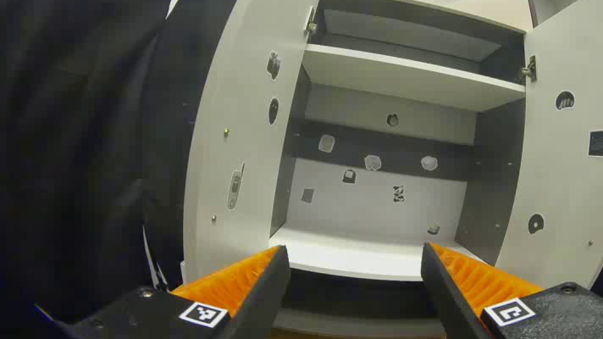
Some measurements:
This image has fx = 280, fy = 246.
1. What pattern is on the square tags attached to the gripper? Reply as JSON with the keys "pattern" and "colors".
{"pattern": "blocky square marker", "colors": ["black", "white"]}
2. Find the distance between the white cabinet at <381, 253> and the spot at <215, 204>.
About 46.0 cm apart.
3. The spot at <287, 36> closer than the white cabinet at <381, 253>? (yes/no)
yes
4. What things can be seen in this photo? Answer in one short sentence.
An open white cabinet with a shelf and small stickers, a black curtain, and a black and orange gripper are in view.
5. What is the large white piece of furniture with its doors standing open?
A cabinet
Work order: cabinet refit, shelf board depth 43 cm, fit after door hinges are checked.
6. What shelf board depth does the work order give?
43 cm
